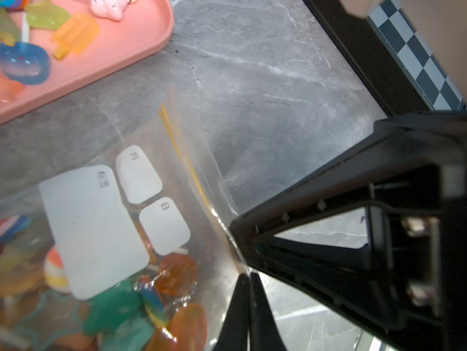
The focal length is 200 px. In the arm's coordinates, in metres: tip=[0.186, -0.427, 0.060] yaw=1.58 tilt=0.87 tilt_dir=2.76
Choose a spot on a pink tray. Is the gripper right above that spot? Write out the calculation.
Pink tray: at (130, 39)
Where the gripper would land: (228, 273)
Offset right in the image ≈ -0.078 m
Offset up in the image ≈ 0.147 m
Image right, in the arm's axes = (cos(yaw), sin(yaw)) = (cos(1.58), sin(1.58)) = (-0.009, 1.000)
Image up, in the arm's axes = (-sin(yaw), cos(yaw)) = (-1.000, -0.009)
Move = offset right · image right + offset up · image up = -0.078 · (-0.009, 1.000) + 0.147 · (-1.000, -0.009) = (-0.146, -0.079) m
Target = tip + move = (0.186, -0.427) + (-0.146, -0.079) = (0.040, -0.506) m
Length of the move = √((-0.146)² + (-0.079)²) = 0.166 m
Lined up (within 0.02 m)? 0.166 ≥ 0.02, so no
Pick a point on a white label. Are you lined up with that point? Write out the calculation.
White label: at (99, 245)
Where the gripper would land: (228, 273)
Offset right in the image ≈ -0.069 m
Offset up in the image ≈ 0.018 m
Image right, in the arm's axes = (cos(yaw), sin(yaw)) = (cos(1.58), sin(1.58)) = (-0.009, 1.000)
Image up, in the arm's axes = (-sin(yaw), cos(yaw)) = (-1.000, -0.009)
Move = offset right · image right + offset up · image up = -0.069 · (-0.009, 1.000) + 0.018 · (-1.000, -0.009) = (-0.017, -0.069) m
Target = tip + move = (0.186, -0.427) + (-0.017, -0.069) = (0.169, -0.496) m
Length of the move = √((-0.017)² + (-0.069)²) = 0.071 m
Lined up (within 0.02 m)? 0.071 ≥ 0.02, so no
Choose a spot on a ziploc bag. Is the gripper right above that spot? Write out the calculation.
Ziploc bag: at (109, 262)
Where the gripper would land: (228, 273)
Offset right in the image ≈ -0.063 m
Offset up in the image ≈ 0.011 m
Image right, in the arm's axes = (cos(yaw), sin(yaw)) = (cos(1.58), sin(1.58)) = (-0.009, 1.000)
Image up, in the arm's axes = (-sin(yaw), cos(yaw)) = (-1.000, -0.009)
Move = offset right · image right + offset up · image up = -0.063 · (-0.009, 1.000) + 0.011 · (-1.000, -0.009) = (-0.010, -0.063) m
Target = tip + move = (0.186, -0.427) + (-0.010, -0.063) = (0.176, -0.490) m
Length of the move = √((-0.010)² + (-0.063)²) = 0.064 m
Lined up (within 0.02 m)? 0.064 ≥ 0.02, so no
